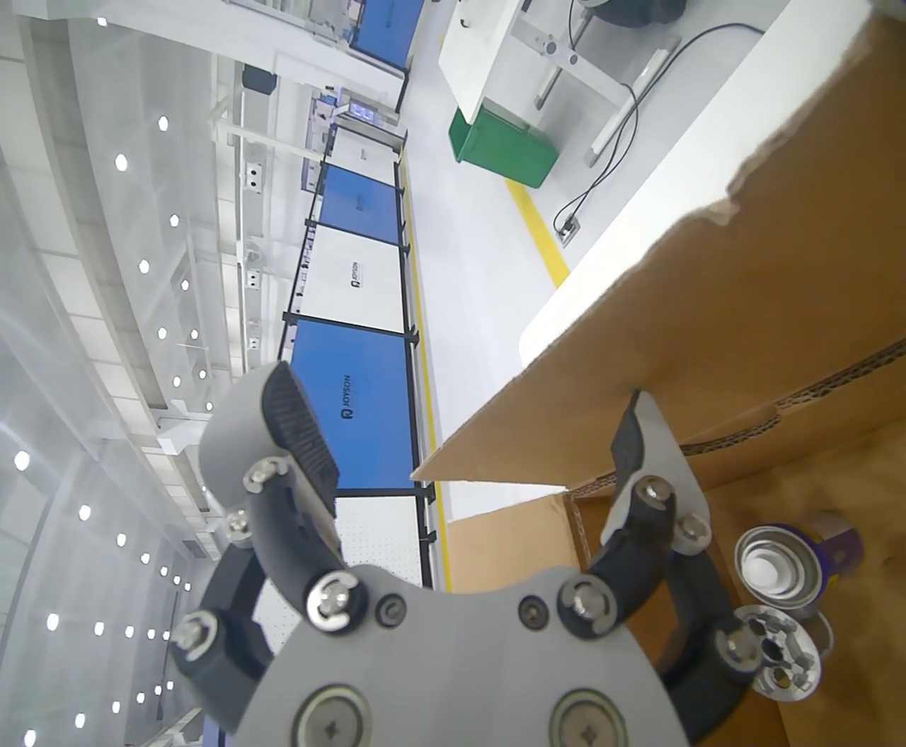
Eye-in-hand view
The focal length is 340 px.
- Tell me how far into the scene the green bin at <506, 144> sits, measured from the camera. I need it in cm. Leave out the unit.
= 151.4
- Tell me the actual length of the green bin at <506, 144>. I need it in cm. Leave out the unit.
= 55.2
